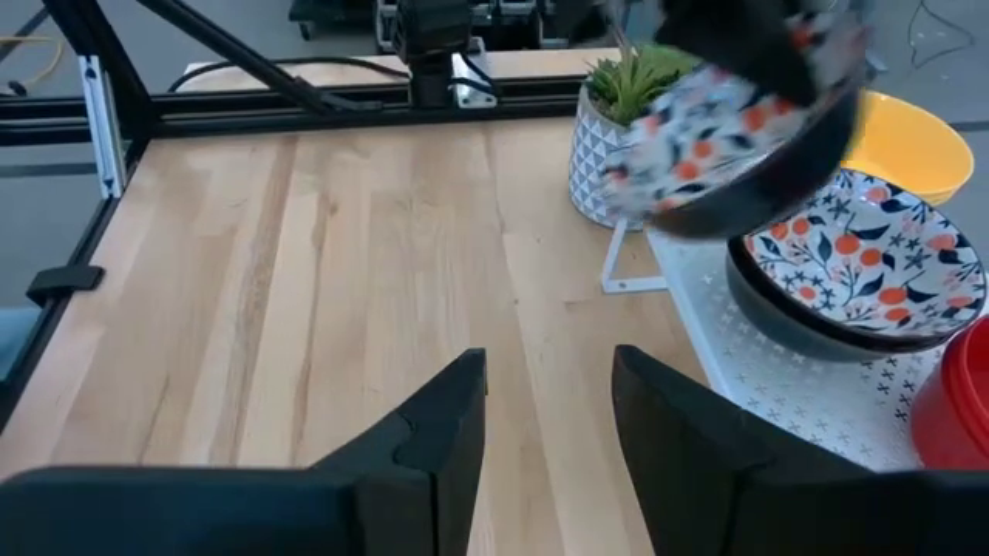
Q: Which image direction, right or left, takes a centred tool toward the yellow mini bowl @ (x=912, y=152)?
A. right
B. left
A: A. right
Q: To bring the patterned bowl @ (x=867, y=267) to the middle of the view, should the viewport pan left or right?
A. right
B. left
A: A. right
